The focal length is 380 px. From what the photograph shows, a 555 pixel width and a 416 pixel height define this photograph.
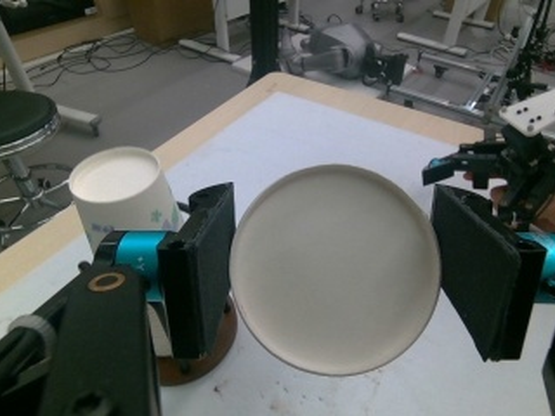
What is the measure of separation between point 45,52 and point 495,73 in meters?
2.580

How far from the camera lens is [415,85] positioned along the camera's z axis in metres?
2.048

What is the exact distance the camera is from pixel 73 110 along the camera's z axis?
5.705 ft

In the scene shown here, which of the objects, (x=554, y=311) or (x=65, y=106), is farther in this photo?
(x=65, y=106)

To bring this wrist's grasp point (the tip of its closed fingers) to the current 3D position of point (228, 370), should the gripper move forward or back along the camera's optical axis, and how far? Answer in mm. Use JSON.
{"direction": "forward", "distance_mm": 222}

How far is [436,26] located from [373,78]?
50.75 inches

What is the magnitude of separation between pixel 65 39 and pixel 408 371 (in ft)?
8.929

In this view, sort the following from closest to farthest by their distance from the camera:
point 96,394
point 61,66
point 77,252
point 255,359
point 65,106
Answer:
point 96,394 → point 255,359 → point 77,252 → point 65,106 → point 61,66

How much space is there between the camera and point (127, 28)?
8.690ft

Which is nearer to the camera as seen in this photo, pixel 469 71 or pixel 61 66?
pixel 469 71

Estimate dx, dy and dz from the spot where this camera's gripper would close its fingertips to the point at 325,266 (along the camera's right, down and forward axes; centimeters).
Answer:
(-0.5, 0.6, -2.5)

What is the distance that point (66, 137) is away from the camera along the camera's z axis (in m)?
1.704

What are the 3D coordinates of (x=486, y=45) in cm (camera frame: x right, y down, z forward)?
(143.4, -111.3, 248.0)

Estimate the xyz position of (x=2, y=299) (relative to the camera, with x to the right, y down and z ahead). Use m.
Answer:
(-0.273, 0.091, 0.389)

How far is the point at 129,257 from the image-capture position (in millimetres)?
83

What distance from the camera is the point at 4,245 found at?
1.229 meters

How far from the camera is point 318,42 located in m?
1.999

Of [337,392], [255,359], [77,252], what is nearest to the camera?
[337,392]

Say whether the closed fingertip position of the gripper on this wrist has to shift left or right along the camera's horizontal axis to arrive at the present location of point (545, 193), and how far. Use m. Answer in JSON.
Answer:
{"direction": "right", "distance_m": 0.246}

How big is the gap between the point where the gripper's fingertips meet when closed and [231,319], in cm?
27.3

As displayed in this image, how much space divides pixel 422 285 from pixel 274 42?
1485 millimetres

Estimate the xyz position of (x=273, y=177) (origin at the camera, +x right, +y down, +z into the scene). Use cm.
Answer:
(-0.5, -4.2, 52.7)

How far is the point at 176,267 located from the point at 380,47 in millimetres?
2225

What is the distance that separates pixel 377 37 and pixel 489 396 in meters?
2.705

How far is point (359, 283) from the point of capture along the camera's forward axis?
8.7cm

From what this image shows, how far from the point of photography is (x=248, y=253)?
9.0 centimetres

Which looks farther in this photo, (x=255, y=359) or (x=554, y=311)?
(x=554, y=311)
